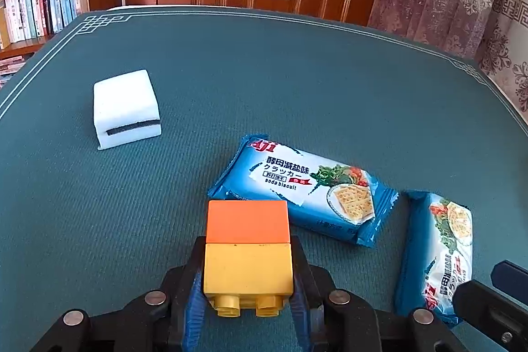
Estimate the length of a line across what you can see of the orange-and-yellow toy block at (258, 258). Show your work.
Real span ≈ 3.1 cm
Edges: (204, 258), (291, 258)
Apparent span = 291 - 204 = 87 px
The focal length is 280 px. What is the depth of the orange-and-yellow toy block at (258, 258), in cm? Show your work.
Distance from the camera = focal length · real span / apparent span = 280 · 3.1 / 87 = 10.0 cm
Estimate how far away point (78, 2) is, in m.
0.63
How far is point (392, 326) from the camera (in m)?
0.07
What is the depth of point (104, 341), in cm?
6.3
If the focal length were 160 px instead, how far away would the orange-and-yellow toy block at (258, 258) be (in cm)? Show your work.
Distance from the camera = focal length · real span / apparent span = 160 · 3.1 / 87 = 5.7 cm
